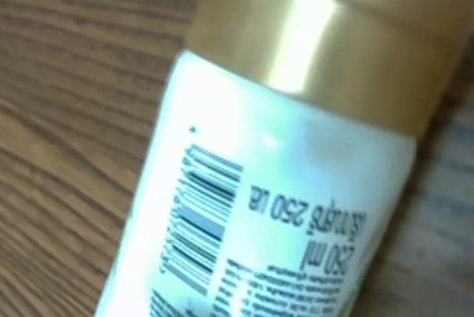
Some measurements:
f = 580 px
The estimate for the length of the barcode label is 1.0 in.
